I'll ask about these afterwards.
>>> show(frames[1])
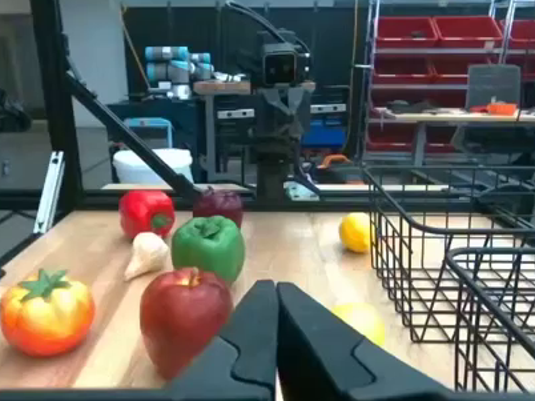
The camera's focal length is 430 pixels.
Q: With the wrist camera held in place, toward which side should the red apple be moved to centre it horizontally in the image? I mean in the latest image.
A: right
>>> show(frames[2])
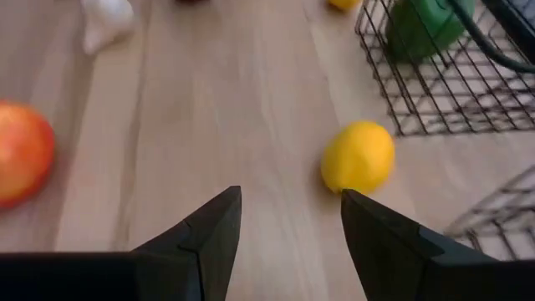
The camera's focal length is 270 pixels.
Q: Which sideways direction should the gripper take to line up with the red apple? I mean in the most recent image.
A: left
